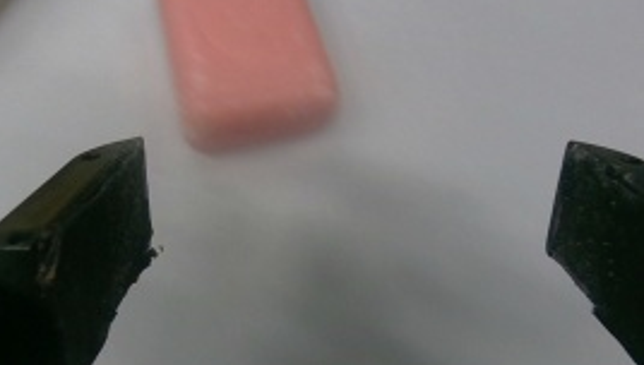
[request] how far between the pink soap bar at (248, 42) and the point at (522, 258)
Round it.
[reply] 12 cm
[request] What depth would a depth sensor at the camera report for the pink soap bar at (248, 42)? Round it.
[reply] 17 cm
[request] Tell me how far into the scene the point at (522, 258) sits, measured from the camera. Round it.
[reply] 18 cm
